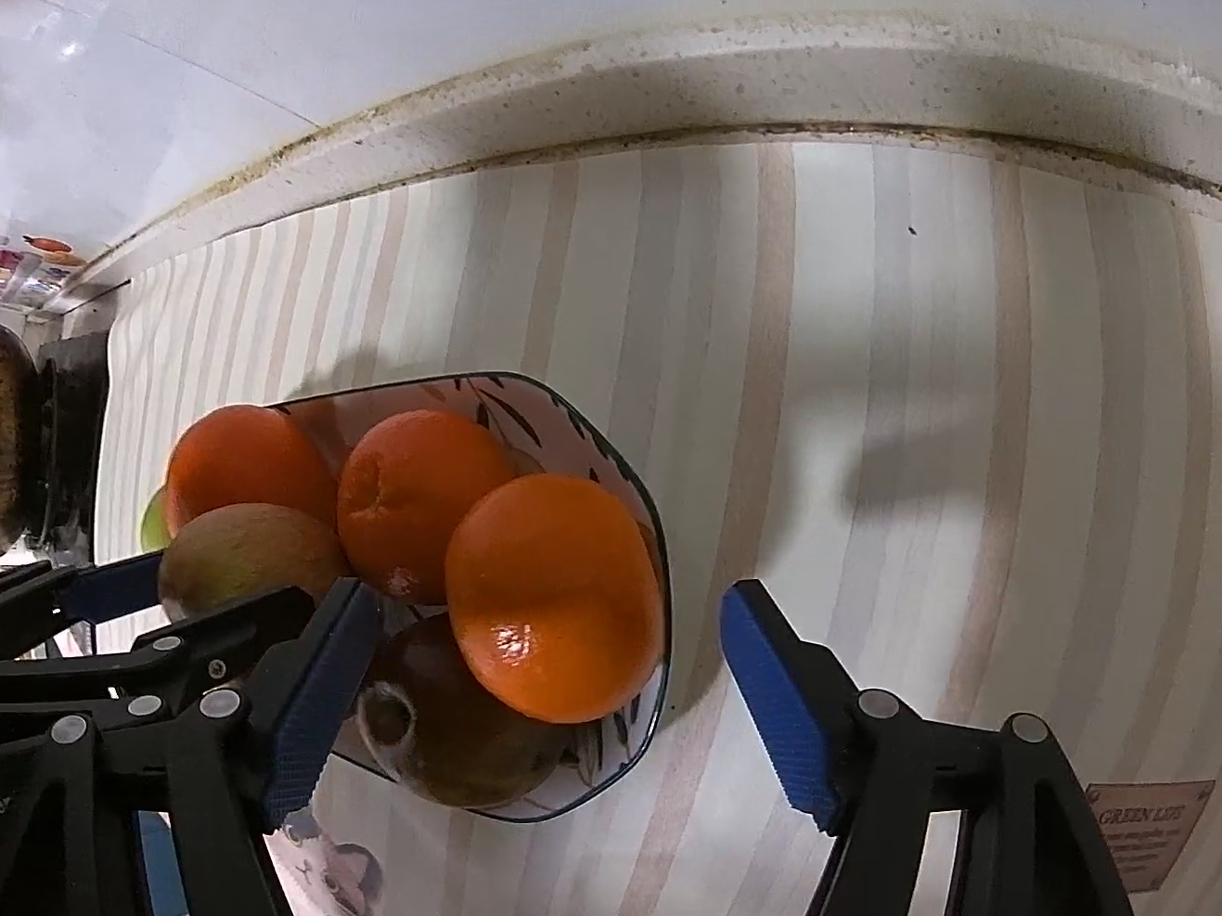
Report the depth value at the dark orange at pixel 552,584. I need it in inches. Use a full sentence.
The depth of the dark orange at pixel 552,584 is 4.6 in.

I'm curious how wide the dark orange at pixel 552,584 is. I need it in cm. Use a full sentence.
The dark orange at pixel 552,584 is roughly 4.9 cm across.

